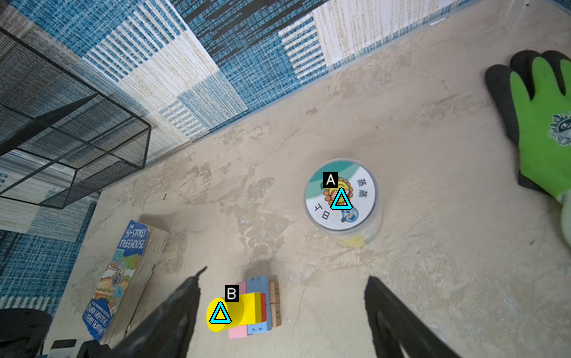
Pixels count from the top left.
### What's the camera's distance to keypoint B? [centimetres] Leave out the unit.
22.0

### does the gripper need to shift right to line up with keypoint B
no

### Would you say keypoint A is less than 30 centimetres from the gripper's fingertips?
yes

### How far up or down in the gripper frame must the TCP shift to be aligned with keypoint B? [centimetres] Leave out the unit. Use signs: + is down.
13.6

